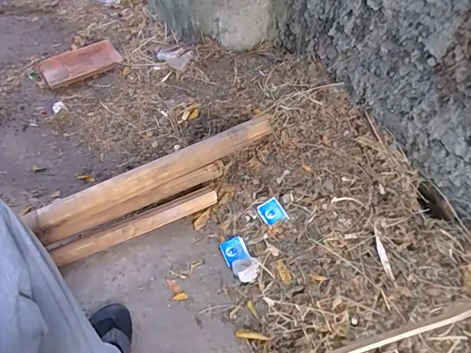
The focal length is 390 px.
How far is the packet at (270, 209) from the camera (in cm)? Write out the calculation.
Edges: (265, 201), (277, 222)
True size ≈ 6.1 cm
Size in pixels = √((277 − 265)² + (222 − 201)²) = 24 px
Distance from the camera = focal length × true size ÷ size in pixels = 390 × 6.1 ÷ 24 = 99.1 cm
